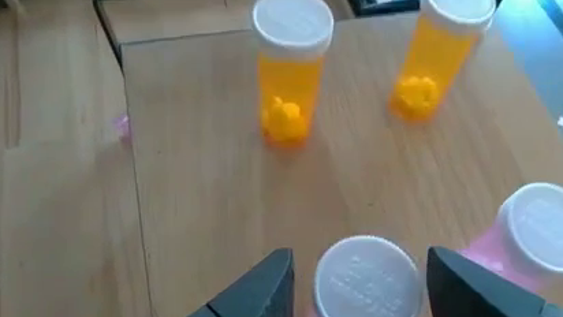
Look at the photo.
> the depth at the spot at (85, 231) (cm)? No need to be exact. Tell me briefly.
The spot at (85, 231) has a depth from the camera of 33 cm.
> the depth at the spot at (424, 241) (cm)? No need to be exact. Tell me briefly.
The spot at (424, 241) has a depth from the camera of 17 cm.
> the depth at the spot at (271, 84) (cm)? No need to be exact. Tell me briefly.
The spot at (271, 84) has a depth from the camera of 16 cm.
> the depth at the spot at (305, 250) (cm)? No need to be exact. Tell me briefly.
The spot at (305, 250) has a depth from the camera of 17 cm.
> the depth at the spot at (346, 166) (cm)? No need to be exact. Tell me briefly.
The spot at (346, 166) has a depth from the camera of 19 cm.
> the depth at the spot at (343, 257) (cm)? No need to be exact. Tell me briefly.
The spot at (343, 257) has a depth from the camera of 10 cm.
